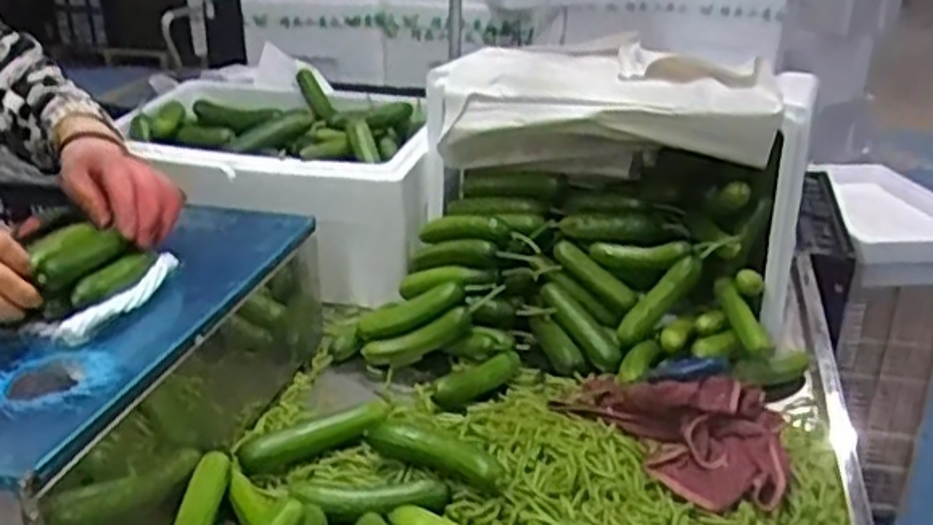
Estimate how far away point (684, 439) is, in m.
0.848
